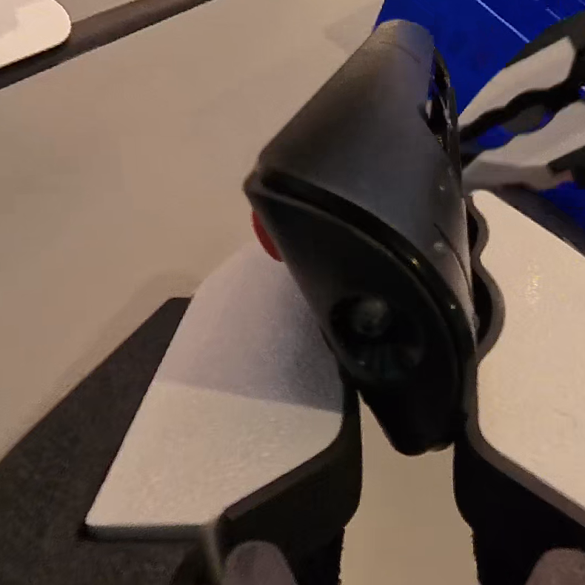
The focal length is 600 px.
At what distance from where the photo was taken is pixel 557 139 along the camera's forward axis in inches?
11.82

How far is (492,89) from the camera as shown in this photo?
0.328 m

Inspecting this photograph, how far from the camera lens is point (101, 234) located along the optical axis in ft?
1.096

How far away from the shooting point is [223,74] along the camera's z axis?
0.422 metres
